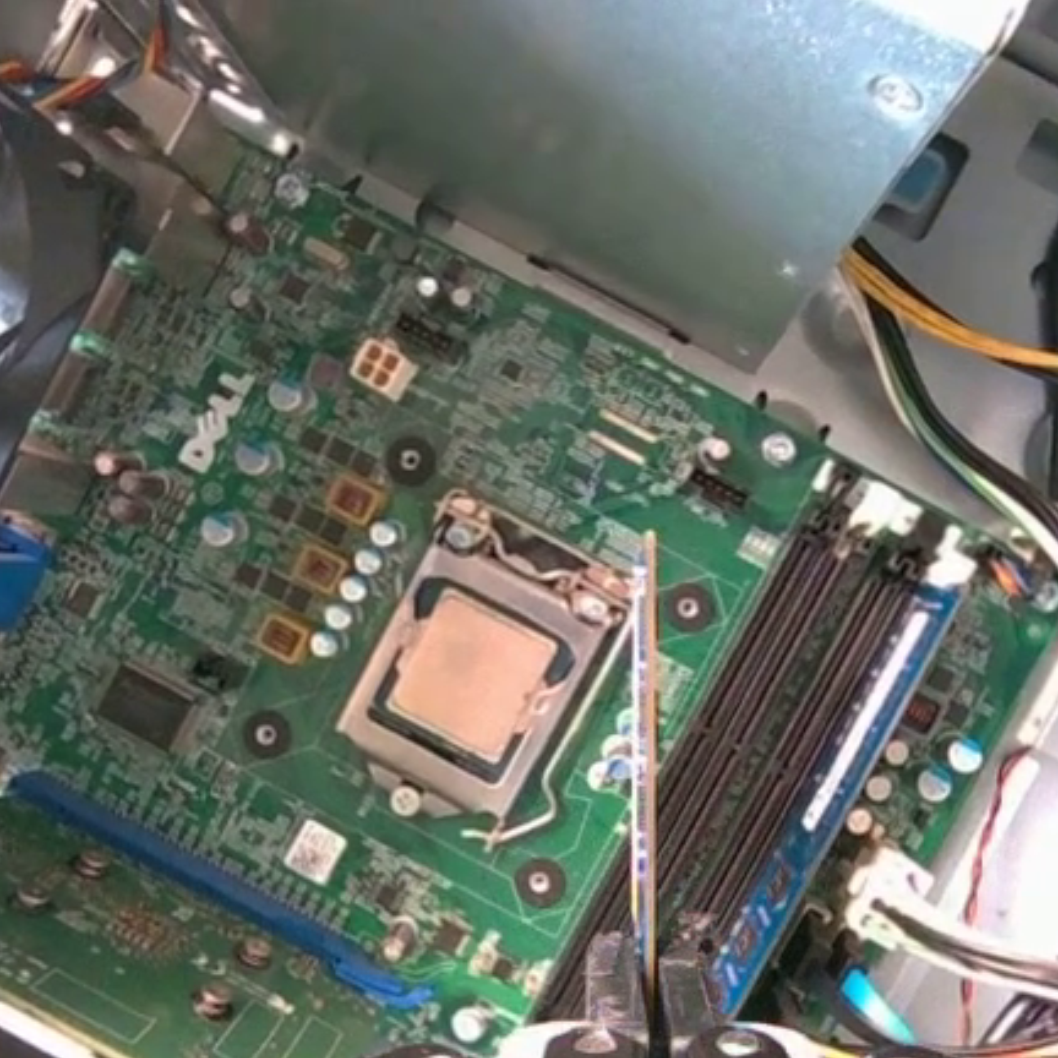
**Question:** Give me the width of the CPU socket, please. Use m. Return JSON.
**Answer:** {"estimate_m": 0.049}

